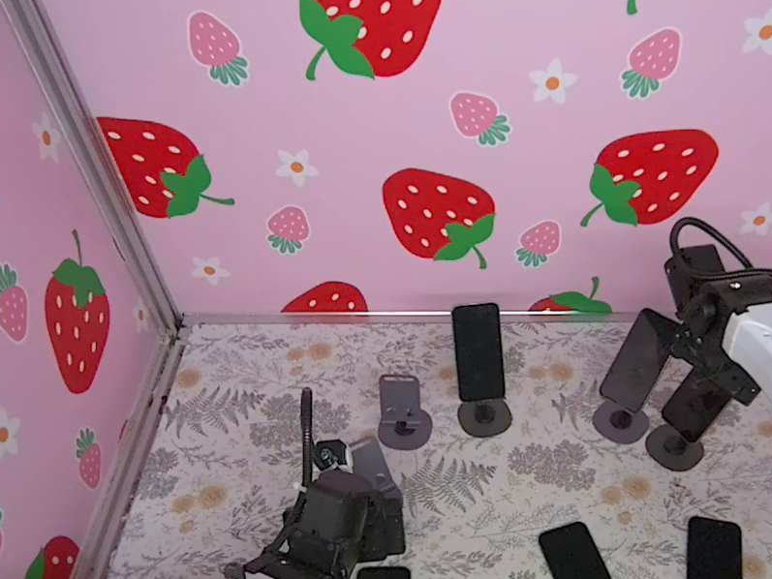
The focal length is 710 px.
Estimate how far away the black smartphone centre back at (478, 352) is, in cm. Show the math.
Edges: (475, 303), (480, 402)
Actual size ≈ 14.5 cm
Apparent size = sqrt((480 - 475)^2 + (402 - 303)^2) = 99 px
Distance from the camera = focal length * actual size / apparent size = 710 * 14.5 / 99 = 104.0 cm
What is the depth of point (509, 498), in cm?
101.2
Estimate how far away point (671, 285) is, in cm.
85.4
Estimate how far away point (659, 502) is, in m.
1.006
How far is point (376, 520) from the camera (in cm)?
82.0
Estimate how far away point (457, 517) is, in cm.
99.1
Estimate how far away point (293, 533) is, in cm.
70.5
